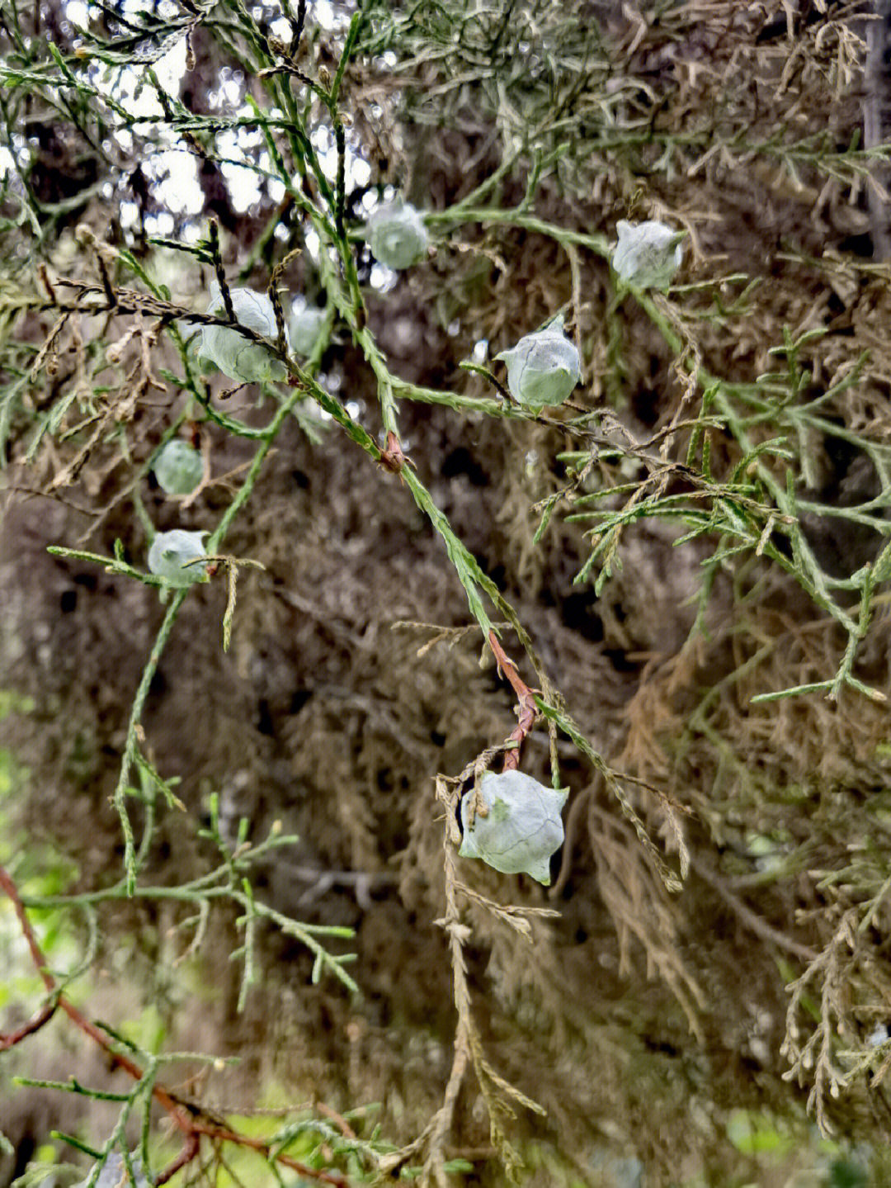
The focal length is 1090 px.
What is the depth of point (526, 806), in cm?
16.5
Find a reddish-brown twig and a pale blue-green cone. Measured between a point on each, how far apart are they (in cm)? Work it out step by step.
Reddish-brown twig: pixel (521, 698), depth ≈ 16.9 cm
Pale blue-green cone: pixel (514, 825), depth ≈ 16.5 cm
Offset across the image ≈ 1.9 cm
Depth offset = 16.9 − 16.5 = 0.4 cm
Distance = √(offset across the image² + depth offset²) = √(1.9² + 0.4²) = 1.9 cm
